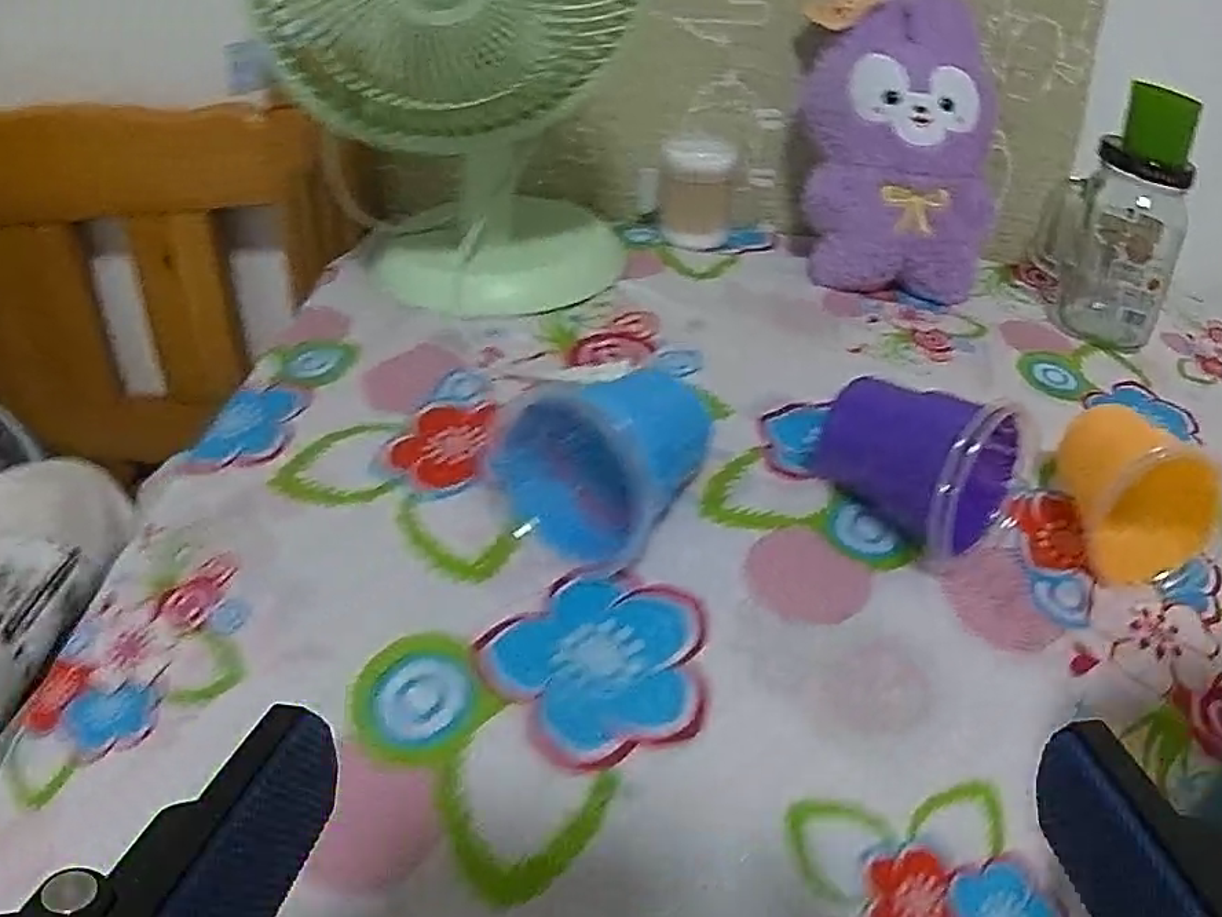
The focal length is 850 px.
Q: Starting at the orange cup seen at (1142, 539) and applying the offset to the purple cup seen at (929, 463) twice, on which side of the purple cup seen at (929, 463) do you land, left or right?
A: left
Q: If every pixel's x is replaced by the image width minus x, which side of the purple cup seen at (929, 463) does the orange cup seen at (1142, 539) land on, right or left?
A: left
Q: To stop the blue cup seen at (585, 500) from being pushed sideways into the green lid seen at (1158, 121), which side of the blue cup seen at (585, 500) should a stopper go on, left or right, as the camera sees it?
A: right
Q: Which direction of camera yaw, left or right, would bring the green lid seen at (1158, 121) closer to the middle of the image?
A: right
